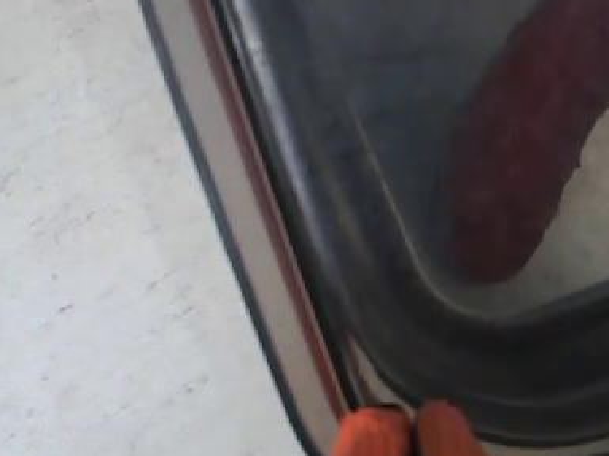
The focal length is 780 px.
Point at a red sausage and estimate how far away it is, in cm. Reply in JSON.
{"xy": [562, 65], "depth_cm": 18.6}
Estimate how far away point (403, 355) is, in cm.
19.2
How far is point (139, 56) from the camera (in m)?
0.192
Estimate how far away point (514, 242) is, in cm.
19.0
